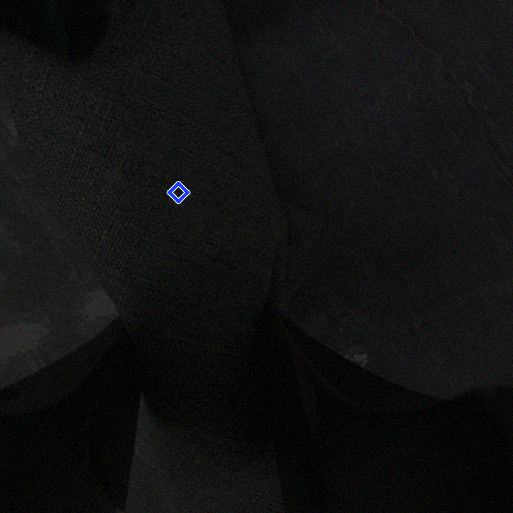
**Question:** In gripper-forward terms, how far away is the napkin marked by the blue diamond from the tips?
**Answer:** 0.6 centimetres.

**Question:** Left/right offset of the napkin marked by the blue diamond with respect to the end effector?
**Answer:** Left: 0.6 centimetres.

